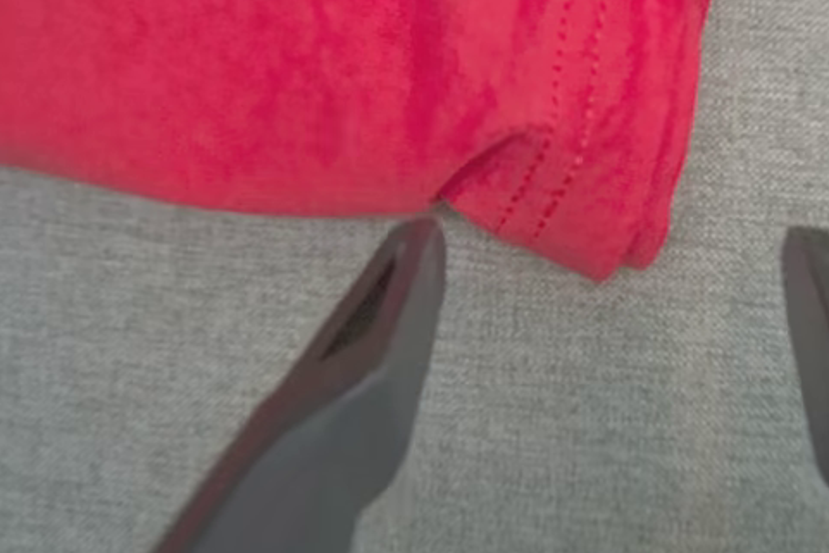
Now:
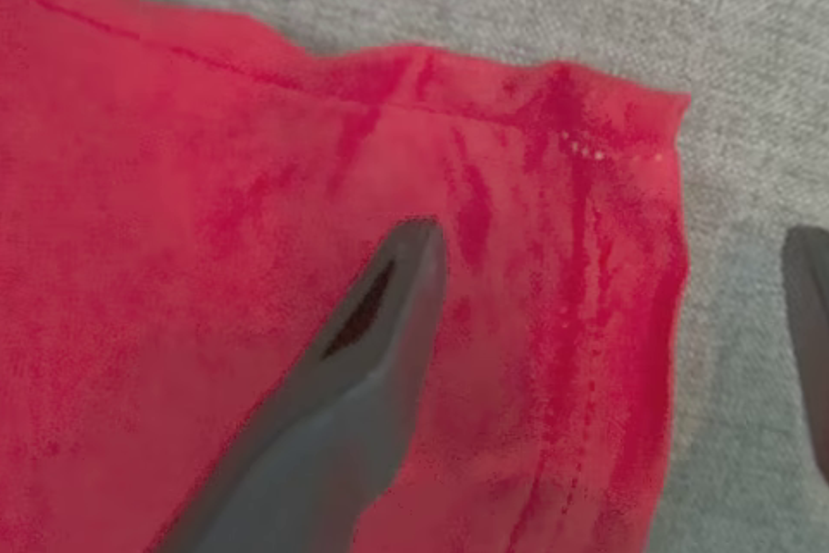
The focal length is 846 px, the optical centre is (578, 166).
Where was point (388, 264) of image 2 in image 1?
on the gripper
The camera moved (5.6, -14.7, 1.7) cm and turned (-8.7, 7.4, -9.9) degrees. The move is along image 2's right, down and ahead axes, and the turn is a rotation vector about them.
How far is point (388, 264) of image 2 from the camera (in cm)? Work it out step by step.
In image 1: it moves with the camera, so can't triangulate
Estimated depth ≈ 9.6 cm
